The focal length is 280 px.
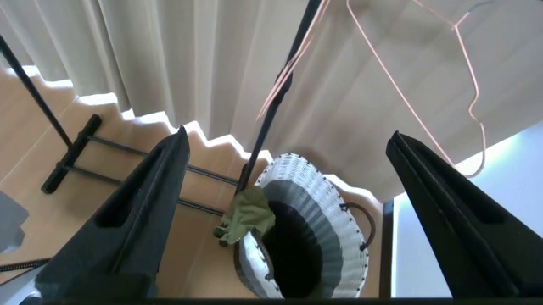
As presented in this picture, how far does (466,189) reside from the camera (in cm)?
13.5

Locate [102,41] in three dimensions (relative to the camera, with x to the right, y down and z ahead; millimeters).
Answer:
(-581, -387, 945)

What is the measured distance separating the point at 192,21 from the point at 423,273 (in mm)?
1159

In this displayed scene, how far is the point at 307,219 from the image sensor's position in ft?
3.38

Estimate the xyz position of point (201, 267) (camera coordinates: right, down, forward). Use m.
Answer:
(-0.263, 0.438, 1.053)

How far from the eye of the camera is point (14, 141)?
1.08 m

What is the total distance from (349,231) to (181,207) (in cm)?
68.0

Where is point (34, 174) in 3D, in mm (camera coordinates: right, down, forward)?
(-908, 85, 1050)

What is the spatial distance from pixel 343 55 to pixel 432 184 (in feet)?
2.58

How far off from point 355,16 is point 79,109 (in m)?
1.18

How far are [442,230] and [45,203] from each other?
1.29m

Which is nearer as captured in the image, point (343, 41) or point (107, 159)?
point (343, 41)

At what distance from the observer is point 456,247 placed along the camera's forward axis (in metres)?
0.12

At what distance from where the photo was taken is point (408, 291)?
1028mm

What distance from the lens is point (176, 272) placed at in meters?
1.03

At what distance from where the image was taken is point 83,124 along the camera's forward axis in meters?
1.18

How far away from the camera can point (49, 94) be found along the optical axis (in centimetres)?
119.1

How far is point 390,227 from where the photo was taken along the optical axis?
3.960 ft

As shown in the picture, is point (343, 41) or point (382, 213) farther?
point (382, 213)

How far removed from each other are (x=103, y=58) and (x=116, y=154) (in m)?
0.38
